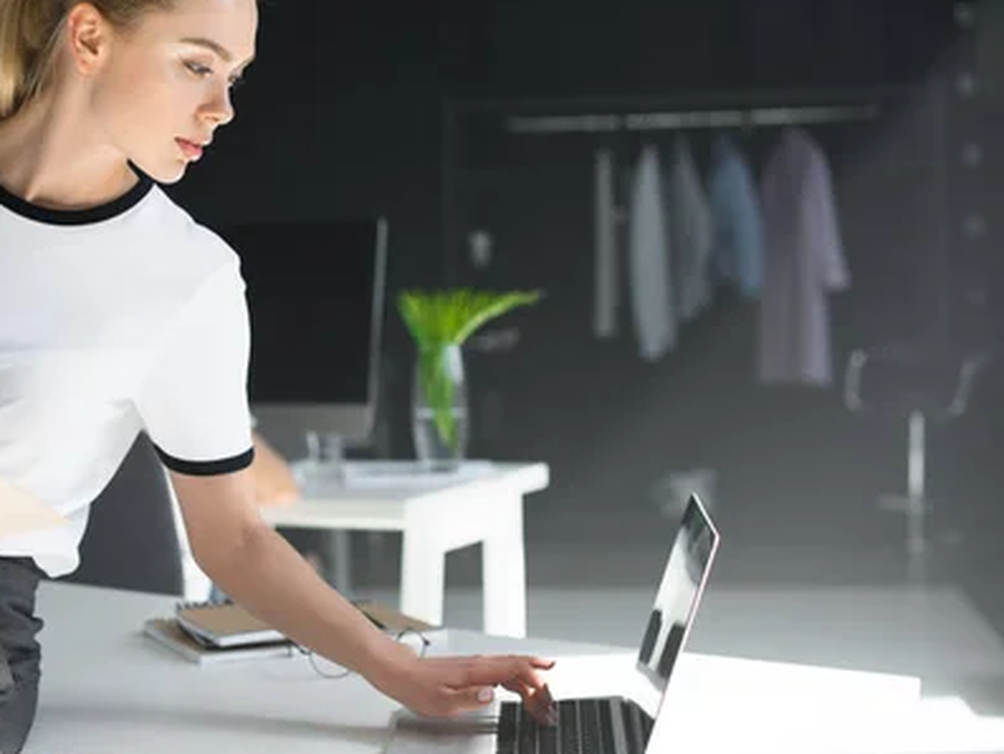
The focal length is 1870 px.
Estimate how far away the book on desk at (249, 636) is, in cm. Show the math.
Edge pixels: (143, 632), (438, 632)
Real size ≈ 30.0 cm
Apparent size = 438 - 143 = 295 px
Distance from the camera = focal length × real size / apparent size = 1870 × 30.0 / 295 = 190.2 cm
